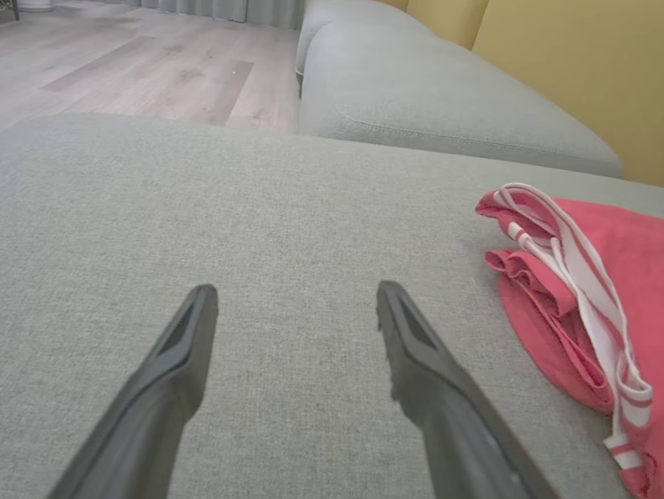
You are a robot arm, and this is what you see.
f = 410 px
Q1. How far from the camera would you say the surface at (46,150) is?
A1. 0.35 meters

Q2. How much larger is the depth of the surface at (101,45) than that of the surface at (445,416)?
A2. 2.06 meters

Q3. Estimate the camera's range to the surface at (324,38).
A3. 1.31 meters

